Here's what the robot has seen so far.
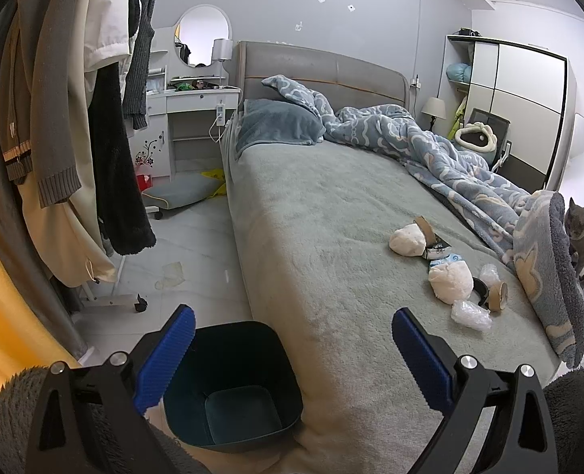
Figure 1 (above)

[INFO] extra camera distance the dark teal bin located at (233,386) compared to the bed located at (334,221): 72 mm
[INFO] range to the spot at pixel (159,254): 984 mm
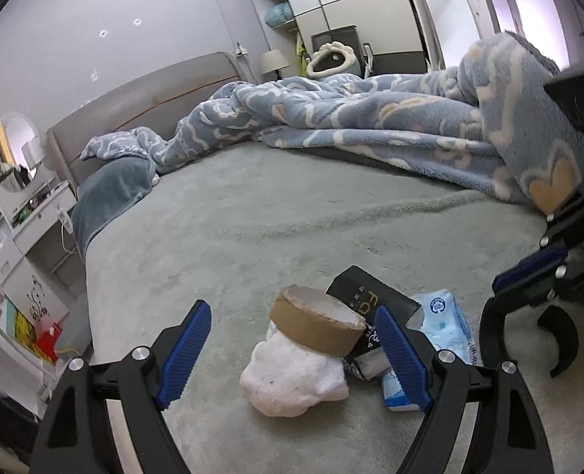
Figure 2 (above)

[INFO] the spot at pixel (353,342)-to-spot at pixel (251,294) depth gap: 107 mm
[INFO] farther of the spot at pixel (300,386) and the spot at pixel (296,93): The spot at pixel (296,93)
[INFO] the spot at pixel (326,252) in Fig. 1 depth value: 397 mm
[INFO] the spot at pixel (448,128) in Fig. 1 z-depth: 2242 mm
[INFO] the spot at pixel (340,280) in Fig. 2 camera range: 177 mm
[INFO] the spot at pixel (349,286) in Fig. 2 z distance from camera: 167 mm
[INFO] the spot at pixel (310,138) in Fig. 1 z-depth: 1087 mm
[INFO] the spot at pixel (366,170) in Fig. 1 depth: 797 mm
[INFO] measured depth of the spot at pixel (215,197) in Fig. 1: 1486 mm
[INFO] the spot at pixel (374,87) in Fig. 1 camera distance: 1741 mm
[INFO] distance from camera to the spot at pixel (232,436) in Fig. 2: 119 mm
